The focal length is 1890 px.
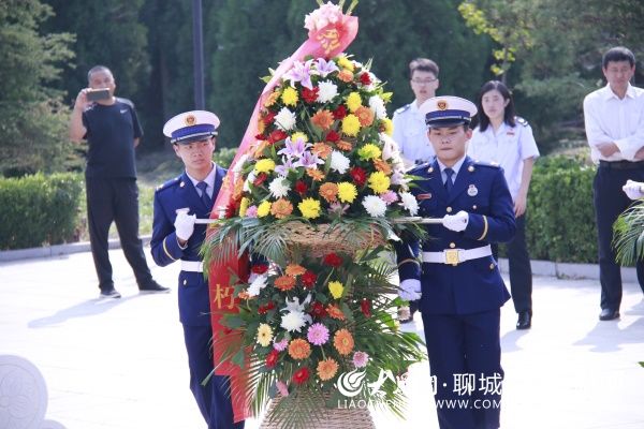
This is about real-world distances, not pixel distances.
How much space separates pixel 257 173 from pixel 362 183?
483 mm

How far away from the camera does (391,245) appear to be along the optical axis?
852 cm

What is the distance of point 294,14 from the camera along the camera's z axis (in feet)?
124

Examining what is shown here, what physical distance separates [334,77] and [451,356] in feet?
4.66

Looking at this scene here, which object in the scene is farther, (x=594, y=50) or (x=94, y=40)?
(x=94, y=40)

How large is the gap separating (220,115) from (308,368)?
106 ft

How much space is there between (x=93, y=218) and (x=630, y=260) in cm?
978

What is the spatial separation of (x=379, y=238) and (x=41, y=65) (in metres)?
23.7

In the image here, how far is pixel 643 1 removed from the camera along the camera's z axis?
71.4ft

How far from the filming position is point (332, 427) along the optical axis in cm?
830

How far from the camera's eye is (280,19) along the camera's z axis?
39.7 m

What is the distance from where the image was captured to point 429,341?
8.93 m

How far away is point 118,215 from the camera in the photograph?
59.7 feet

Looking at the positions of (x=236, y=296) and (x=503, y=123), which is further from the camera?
(x=503, y=123)

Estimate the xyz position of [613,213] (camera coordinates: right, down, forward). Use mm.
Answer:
(2249, -4, 14582)

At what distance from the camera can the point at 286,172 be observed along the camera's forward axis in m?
8.15

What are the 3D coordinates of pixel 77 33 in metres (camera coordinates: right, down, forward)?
(-5.72, -4.24, 44.25)

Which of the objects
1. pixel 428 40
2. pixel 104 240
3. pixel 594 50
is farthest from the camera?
pixel 428 40

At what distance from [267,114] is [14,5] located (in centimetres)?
2235

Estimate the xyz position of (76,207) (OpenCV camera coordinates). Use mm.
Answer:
(-3124, -89, 24063)

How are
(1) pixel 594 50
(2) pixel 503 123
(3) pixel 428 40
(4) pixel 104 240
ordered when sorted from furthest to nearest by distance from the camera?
1. (3) pixel 428 40
2. (1) pixel 594 50
3. (4) pixel 104 240
4. (2) pixel 503 123

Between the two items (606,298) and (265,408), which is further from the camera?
(606,298)

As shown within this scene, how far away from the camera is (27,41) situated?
30.3 m
